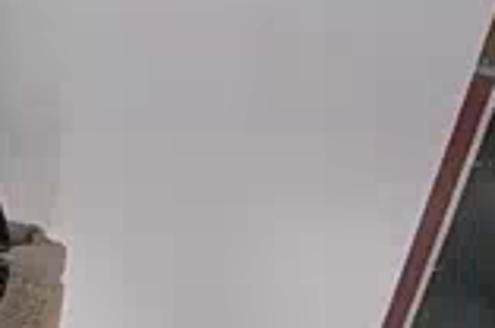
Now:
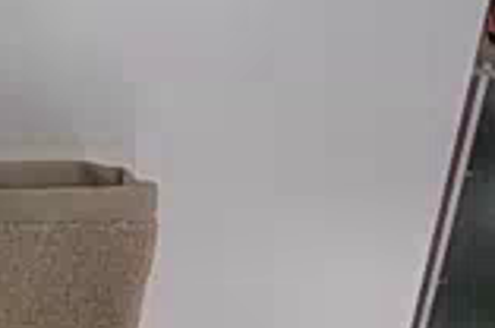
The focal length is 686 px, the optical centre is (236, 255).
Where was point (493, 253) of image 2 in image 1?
[494, 244]
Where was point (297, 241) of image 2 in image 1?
[249, 275]
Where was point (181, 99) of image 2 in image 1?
[121, 140]
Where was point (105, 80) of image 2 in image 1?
[34, 122]
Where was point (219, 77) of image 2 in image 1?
[167, 116]
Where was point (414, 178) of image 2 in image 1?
[388, 209]
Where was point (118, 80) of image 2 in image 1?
[48, 122]
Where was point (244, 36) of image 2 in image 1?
[199, 74]
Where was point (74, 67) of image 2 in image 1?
out of view
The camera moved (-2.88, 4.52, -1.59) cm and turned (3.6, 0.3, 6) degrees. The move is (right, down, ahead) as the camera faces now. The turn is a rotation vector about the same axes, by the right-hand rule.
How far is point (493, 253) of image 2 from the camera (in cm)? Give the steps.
In image 1: (494, 244)
Lens distortion: small
Without the rotation = (494, 244) rotated by (-3.6, -0.3, -6) degrees = (490, 260)
Disparity in y = 260 - 253 = 7 px, too small to triangulate
Depth by eye ≈ 390.3 cm
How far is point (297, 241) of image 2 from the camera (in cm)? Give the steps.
In image 1: (249, 275)
Lens distortion: small
Without the rotation = (249, 275) rotated by (-3.6, -0.3, -6) degrees = (250, 317)
Disparity in y = 317 - 241 = 76 px
Pixels from centre = 317 - 255 = 62 px
Depth = (focal length × move down - pixels from centre × move ahead) / disparity = (686 × 4.52 - 62 × (-1.59)) / 76 = (3100.72 - (-98.58)) / 76 = 3199.3 / 76 = 42.1 cm
